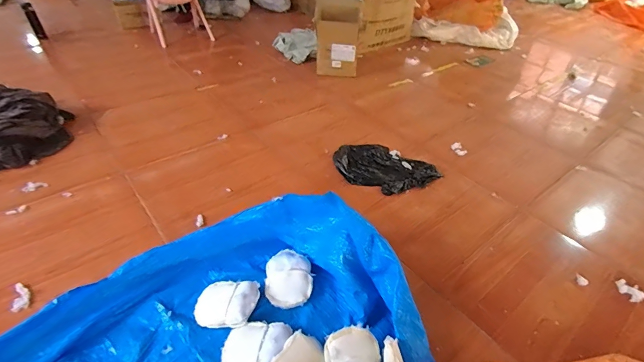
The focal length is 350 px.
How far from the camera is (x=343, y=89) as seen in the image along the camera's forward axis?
2.383 metres

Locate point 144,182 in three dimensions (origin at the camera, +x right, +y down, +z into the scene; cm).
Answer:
(-76.5, 1.0, 160.4)

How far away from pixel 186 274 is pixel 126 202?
1.627 feet

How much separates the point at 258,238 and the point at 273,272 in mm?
183

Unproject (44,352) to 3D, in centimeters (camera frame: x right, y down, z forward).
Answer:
(-72.3, 45.1, 98.2)

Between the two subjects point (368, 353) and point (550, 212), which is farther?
point (550, 212)

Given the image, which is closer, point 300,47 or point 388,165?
point 388,165

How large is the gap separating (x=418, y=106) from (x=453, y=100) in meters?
0.307

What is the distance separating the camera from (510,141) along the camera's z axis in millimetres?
1878

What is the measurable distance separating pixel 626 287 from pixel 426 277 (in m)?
0.680

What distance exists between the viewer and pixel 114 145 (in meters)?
1.857

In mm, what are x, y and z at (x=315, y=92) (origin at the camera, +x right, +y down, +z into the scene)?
(-36, -595, 2377)

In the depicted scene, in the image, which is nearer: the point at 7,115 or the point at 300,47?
the point at 7,115

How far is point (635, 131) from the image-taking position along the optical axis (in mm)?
1952

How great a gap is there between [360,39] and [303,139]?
4.259 feet

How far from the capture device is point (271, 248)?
1.278 meters

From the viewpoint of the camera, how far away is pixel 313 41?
8.818 feet

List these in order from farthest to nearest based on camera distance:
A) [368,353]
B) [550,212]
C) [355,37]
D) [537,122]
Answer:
1. [355,37]
2. [537,122]
3. [550,212]
4. [368,353]

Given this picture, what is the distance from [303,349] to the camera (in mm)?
924

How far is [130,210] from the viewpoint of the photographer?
4.736ft

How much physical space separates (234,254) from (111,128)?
1.205 metres

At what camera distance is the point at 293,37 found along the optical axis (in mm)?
2719

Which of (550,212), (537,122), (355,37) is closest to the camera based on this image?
(550,212)
